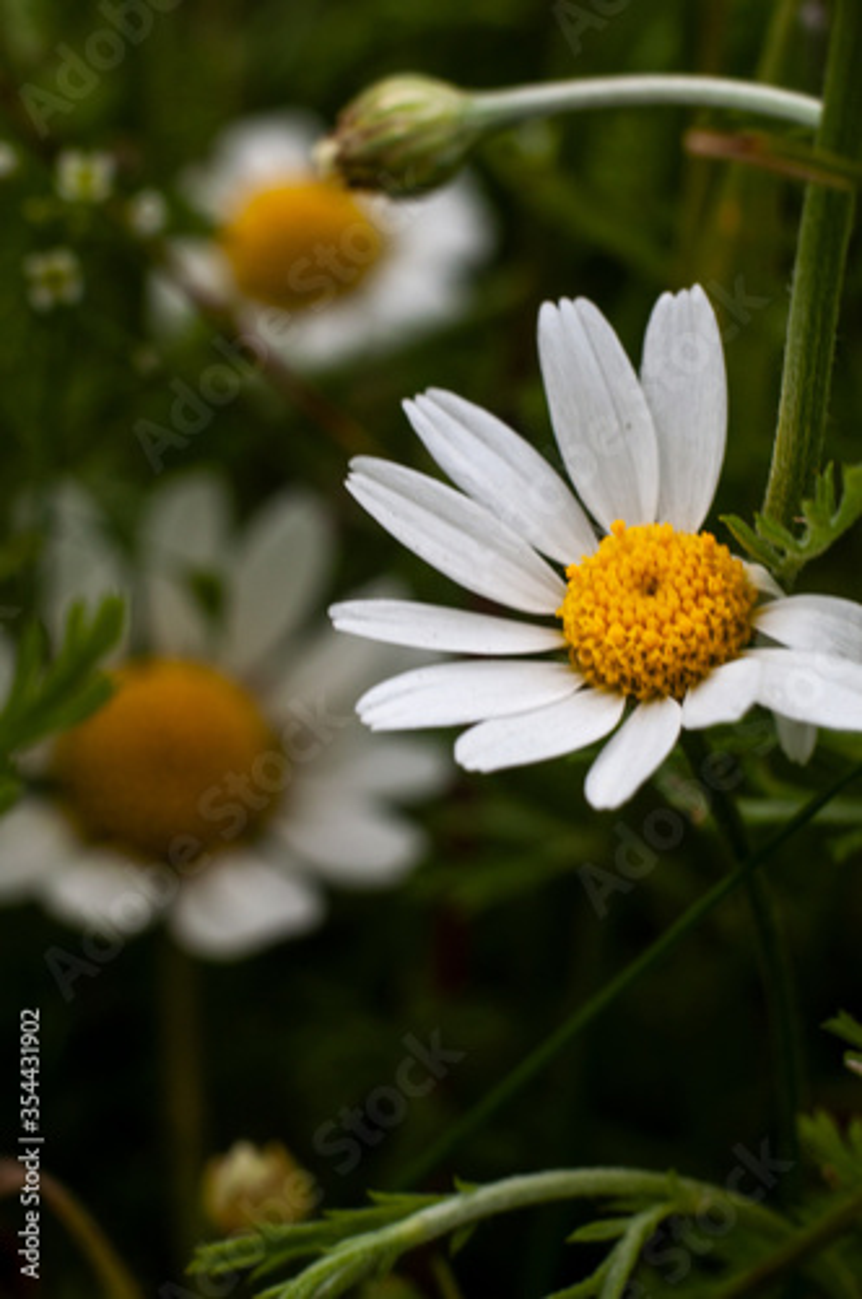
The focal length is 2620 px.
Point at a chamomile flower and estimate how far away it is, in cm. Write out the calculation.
Pixel: (323, 248)
Endpoints: (190, 203), (466, 287)
Size in the image = √((466 − 190)² + (287 − 203)²) = 288 px
Real size ≈ 2.7 cm
Distance = focal length × real size / size in the image = 2620 × 2.7 / 288 = 24.6 cm
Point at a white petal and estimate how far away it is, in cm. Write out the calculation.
Pixel: (686, 403)
Endpoints: (684, 292), (689, 531)
Size in the image = √((689 − 684)² + (531 − 292)²) = 239 px
Real size ≈ 1.2 cm
Distance = focal length × real size / size in the image = 2620 × 1.2 / 239 = 13.2 cm
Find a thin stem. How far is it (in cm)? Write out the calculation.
Pixel: (767, 965)
Endpoints: (699, 736), (788, 1193)
Size in the image = √((788 − 699)² + (1193 − 736)²) = 466 px
Real size ≈ 2.4 cm
Distance = focal length × real size / size in the image = 2620 × 2.4 / 466 = 13.5 cm
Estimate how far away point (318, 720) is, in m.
0.203
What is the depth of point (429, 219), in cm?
24.7
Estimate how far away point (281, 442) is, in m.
0.227
